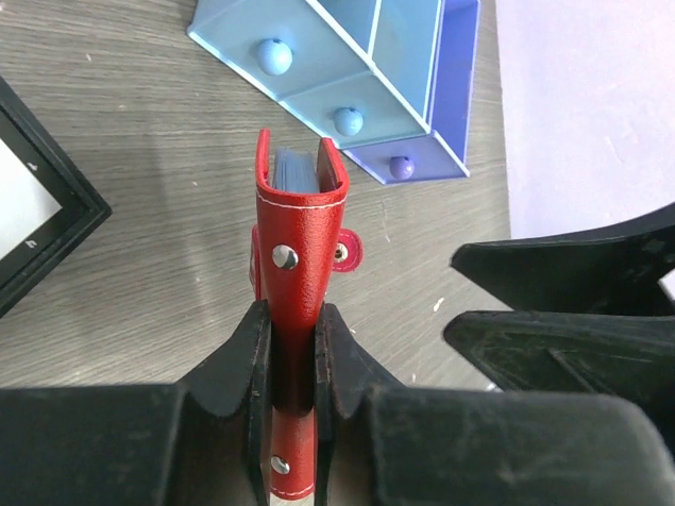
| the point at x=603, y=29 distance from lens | 63.8 centimeters. |
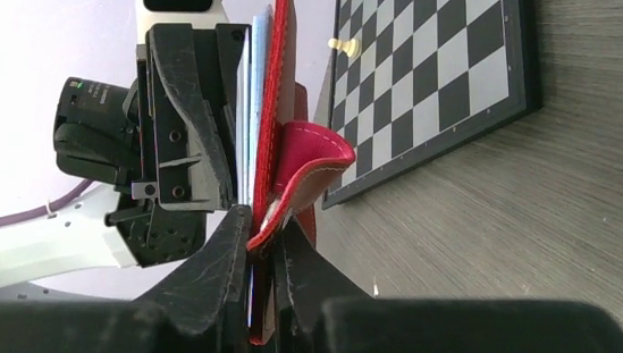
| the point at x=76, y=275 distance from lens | 78.2 centimeters. |
